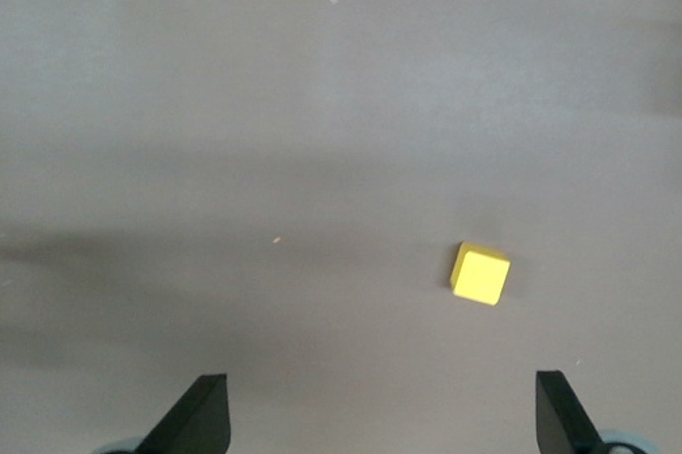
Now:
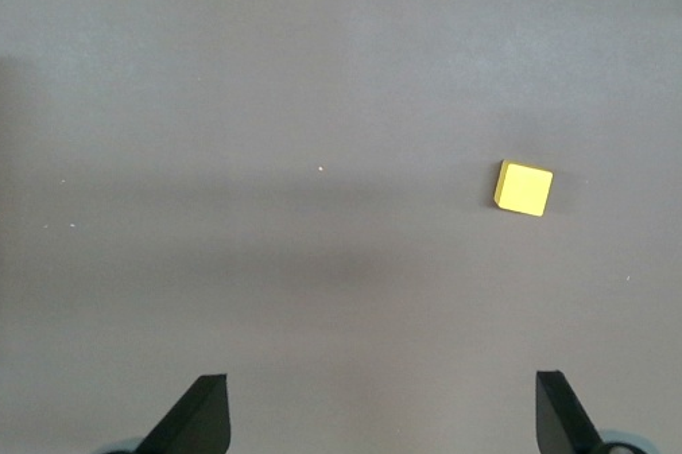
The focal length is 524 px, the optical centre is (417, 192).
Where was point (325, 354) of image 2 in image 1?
[269, 427]
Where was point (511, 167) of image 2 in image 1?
[469, 254]
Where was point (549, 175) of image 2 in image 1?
[506, 264]
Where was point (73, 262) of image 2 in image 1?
[4, 319]
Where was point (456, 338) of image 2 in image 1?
[404, 416]
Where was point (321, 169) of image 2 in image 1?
[277, 239]
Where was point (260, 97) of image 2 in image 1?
[218, 164]
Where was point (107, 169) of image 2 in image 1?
[49, 225]
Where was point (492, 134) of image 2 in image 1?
[452, 215]
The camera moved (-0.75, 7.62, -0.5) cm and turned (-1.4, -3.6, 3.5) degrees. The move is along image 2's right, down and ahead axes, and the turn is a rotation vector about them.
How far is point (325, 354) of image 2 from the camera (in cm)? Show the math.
Match in image 1: (269, 427)
Lens distortion: small
With the camera's turn undone = (269, 427) rotated by (1.4, 3.6, -3.5) degrees = (319, 416)
Disparity in y = 416 - 354 = 62 px
Pixels from centre = 416 - 192 = 224 px
Depth = (focal length * move down - pixels from centre * move ahead) / disparity = (524 * 7.62 - 224 * (-0.5)) / 62 = (3992.88 - (-112)) / 62 = 4104.88 / 62 = 66.2 cm
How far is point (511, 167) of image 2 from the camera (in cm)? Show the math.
Match in image 1: (469, 254)
Lens distortion: small
With the camera's turn undone = (469, 254) rotated by (1.4, 3.6, -3.5) degrees = (506, 237)
Disparity in y = 237 - 167 = 70 px
Pixels from centre = 237 - 192 = 45 px
Depth = (focal length * move down - pixels from centre * move ahead) / disparity = (524 * 7.62 - 45 * (-0.5)) / 70 = (3992.88 - (-22.5)) / 70 = 4015.38 / 70 = 57.4 cm
